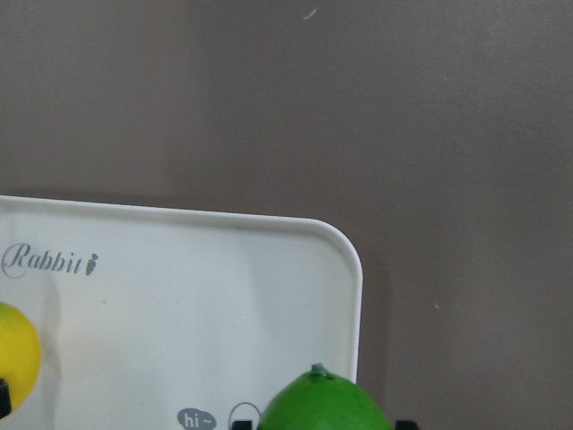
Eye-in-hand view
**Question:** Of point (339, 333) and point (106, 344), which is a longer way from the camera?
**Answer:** Point (106, 344).

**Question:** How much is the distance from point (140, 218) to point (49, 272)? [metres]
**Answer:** About 0.086 m.

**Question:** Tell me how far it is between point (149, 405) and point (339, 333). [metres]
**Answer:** About 0.142 m.

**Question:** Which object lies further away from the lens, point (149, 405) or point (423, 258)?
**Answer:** Point (149, 405).

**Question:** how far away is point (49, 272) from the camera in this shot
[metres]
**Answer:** About 0.307 m.

